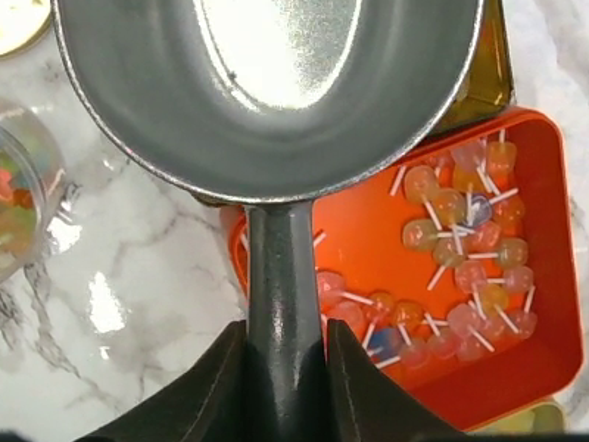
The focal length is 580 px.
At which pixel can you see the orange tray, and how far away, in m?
(538, 345), 0.390 m

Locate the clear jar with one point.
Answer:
(41, 173)

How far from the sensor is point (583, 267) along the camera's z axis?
40.2 centimetres

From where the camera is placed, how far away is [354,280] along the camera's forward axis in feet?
1.196

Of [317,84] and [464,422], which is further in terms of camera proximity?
[464,422]

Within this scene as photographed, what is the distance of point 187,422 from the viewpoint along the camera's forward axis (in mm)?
84

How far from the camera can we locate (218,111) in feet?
0.425

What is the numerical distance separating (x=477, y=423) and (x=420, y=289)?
0.091 meters

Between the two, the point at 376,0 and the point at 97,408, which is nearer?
the point at 376,0

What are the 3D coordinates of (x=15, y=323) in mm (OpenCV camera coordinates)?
(-160, 59, 333)

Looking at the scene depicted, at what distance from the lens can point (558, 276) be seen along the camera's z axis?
1.143ft

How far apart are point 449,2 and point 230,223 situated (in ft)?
0.760

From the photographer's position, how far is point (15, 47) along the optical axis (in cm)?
28.2

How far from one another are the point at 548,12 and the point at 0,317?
36.2cm

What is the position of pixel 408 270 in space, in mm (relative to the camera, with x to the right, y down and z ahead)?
(74, 32, 370)

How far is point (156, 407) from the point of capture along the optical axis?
3.54 inches

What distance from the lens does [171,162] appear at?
0.117m

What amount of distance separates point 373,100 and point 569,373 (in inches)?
12.04

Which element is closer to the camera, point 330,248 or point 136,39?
point 136,39
